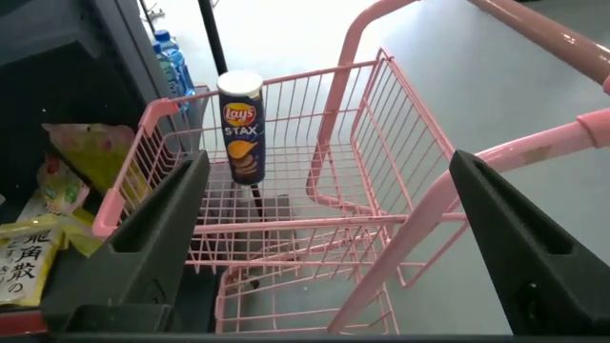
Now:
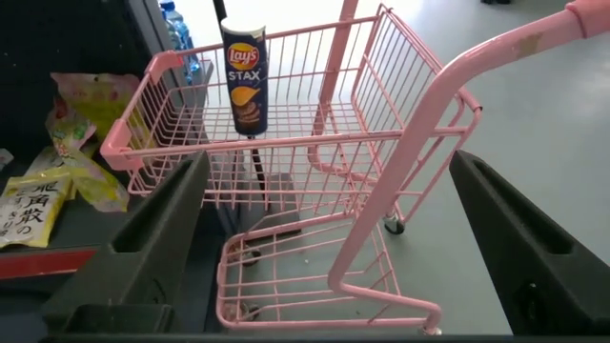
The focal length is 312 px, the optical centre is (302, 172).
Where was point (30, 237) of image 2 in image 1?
[22, 296]
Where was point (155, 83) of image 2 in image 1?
[150, 134]
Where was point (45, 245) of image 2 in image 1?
[37, 303]
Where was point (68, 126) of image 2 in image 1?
[59, 184]
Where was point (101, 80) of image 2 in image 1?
[93, 130]
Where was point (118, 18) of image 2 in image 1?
[111, 70]
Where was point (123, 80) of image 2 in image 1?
[116, 130]
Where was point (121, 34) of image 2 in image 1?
[114, 84]
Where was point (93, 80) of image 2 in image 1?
[86, 130]
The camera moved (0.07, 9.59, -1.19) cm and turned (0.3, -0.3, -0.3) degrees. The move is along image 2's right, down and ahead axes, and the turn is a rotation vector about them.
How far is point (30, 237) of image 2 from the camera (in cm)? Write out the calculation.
Match in image 1: (22, 296)
Lens distortion: small
Corrected for the turn = (22, 296) rotated by (-0.3, 0.3, 0.3) degrees = (24, 296)
Shift in y = 296 - 237 = 59 px
Pixels from centre = 296 - 172 = 124 px
Depth = (focal length * move down - pixels from centre * move ahead) / shift = (312 * 9.59 - 124 * (-1.19)) / 59 = (2992.08 - (-147.56)) / 59 = 3139.64 / 59 = 53.2 cm
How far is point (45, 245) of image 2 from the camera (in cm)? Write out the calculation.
Match in image 1: (37, 303)
Lens distortion: small
Corrected for the turn = (37, 303) rotated by (-0.3, 0.3, 0.3) degrees = (39, 303)
Shift in y = 303 - 245 = 58 px
Pixels from centre = 303 - 172 = 131 px
Depth = (focal length * move down - pixels from centre * move ahead) / shift = (312 * 9.59 - 131 * (-1.19)) / 58 = (2992.08 - (-155.89)) / 58 = 3147.97 / 58 = 54.3 cm
